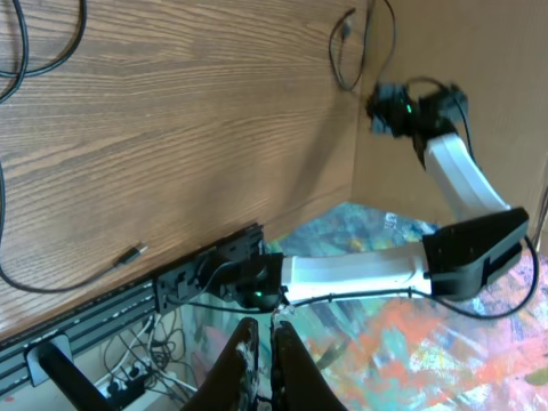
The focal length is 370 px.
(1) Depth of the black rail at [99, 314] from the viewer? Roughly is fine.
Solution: roughly 48 centimetres
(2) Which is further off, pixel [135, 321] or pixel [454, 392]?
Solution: pixel [454, 392]
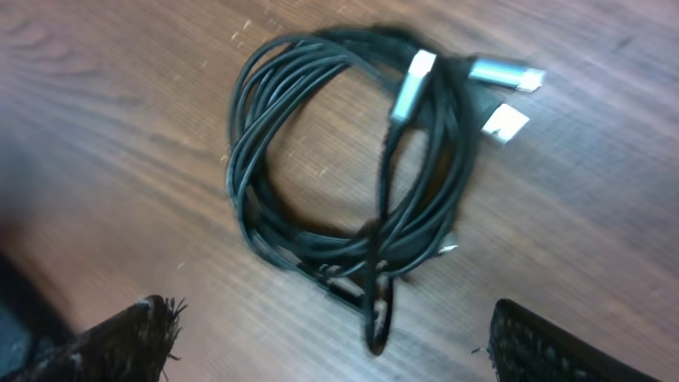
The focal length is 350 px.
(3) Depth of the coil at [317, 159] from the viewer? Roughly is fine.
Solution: roughly 19 centimetres
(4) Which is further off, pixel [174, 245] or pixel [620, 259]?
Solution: pixel [174, 245]
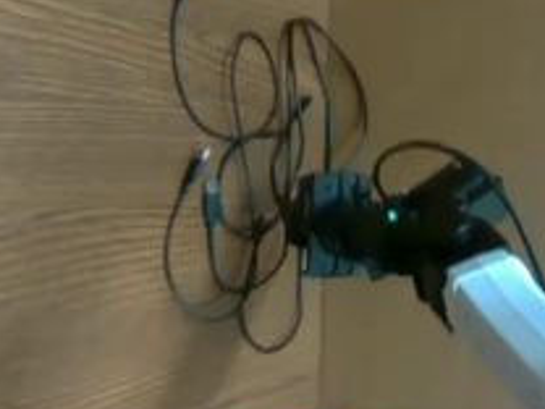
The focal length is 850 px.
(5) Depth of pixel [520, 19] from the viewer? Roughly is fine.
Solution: roughly 96 centimetres
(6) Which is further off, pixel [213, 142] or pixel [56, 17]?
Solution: pixel [213, 142]
